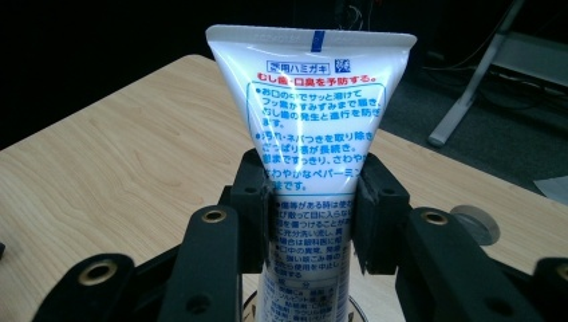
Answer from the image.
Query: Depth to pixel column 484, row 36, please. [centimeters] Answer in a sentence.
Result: The depth is 146.8 centimetres.
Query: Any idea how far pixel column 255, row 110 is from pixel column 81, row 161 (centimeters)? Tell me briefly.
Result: About 39.5 centimetres.
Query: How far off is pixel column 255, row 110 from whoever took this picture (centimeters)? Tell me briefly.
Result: Looks like 8.6 centimetres.
